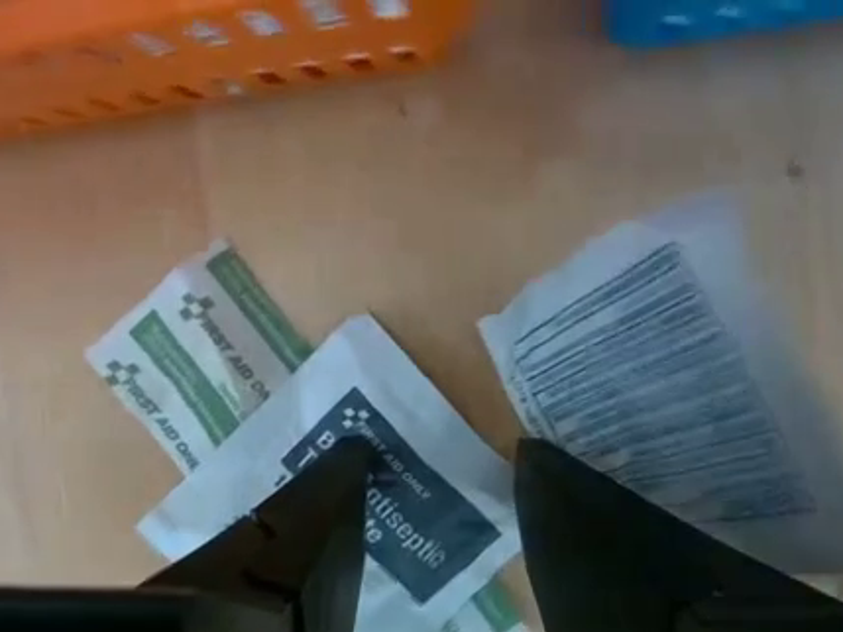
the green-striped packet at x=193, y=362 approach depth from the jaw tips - 0.011 m
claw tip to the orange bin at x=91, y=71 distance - 0.078 m
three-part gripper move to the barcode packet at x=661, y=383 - right: 0.036 m / up: 0.017 m / back: 0.002 m
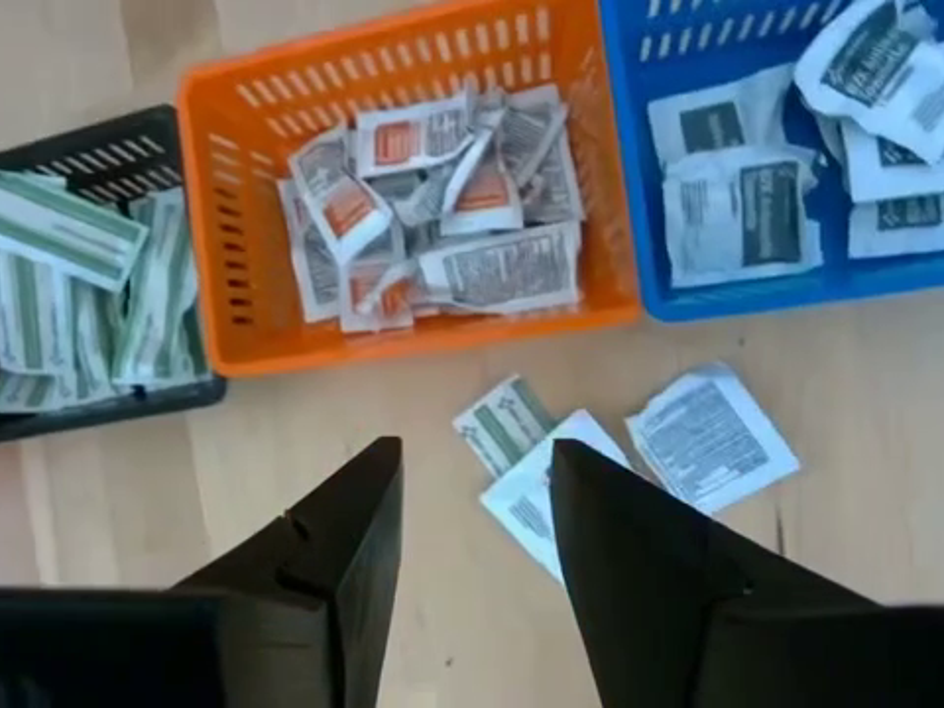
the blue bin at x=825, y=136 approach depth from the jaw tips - 0.139 m
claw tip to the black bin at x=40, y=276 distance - 0.237 m
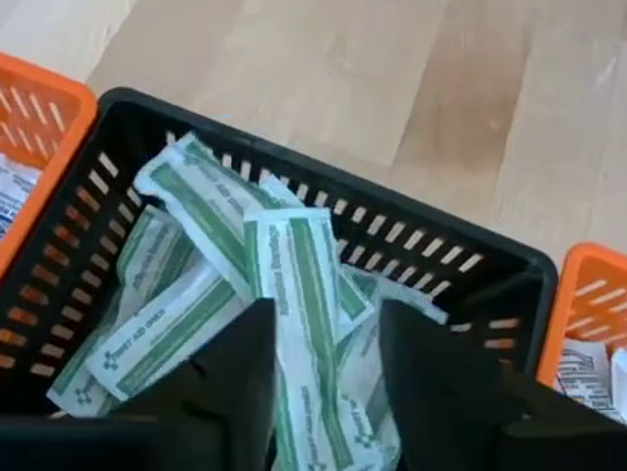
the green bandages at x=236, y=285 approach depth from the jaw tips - 0.047 m
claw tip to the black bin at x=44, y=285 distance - 0.093 m
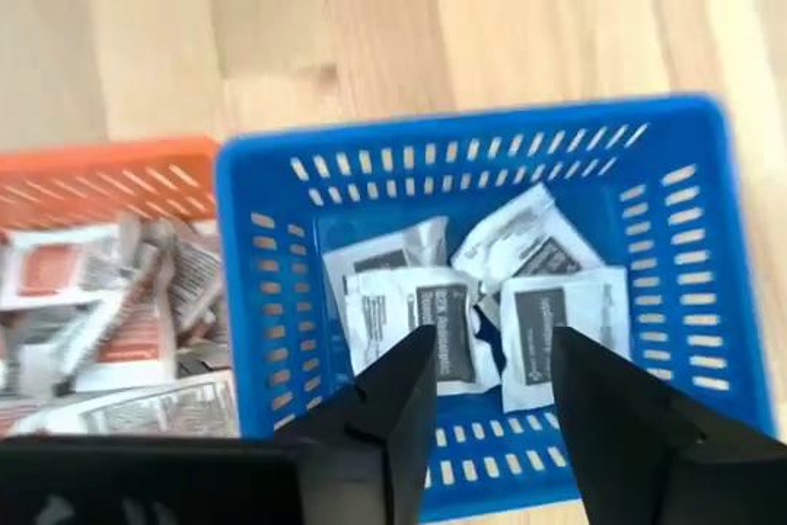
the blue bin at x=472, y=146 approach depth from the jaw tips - 0.055 m
